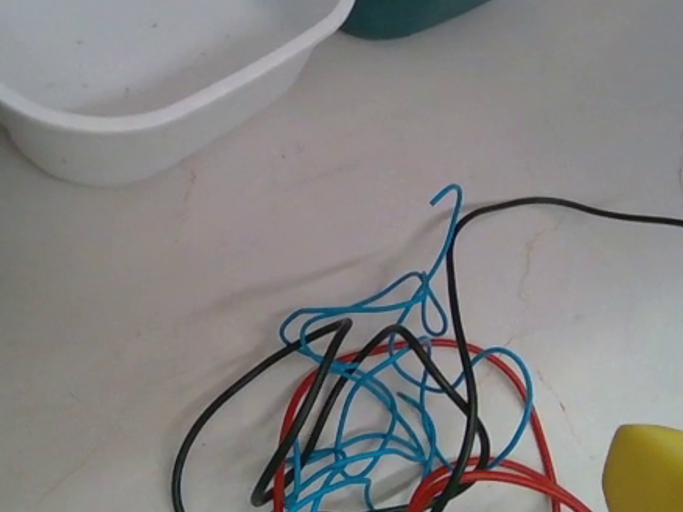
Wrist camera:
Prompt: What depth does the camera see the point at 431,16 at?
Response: Roughly 0.31 metres.

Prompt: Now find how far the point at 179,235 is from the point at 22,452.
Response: Roughly 0.10 metres.

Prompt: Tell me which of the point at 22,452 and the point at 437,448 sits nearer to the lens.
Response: The point at 22,452.

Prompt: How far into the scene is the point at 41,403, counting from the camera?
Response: Roughly 0.21 metres.

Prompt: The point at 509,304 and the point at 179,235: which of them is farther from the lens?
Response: The point at 509,304.

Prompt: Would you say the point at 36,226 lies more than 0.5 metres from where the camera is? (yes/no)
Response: No.

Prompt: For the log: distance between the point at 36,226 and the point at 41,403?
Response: Roughly 0.07 metres.

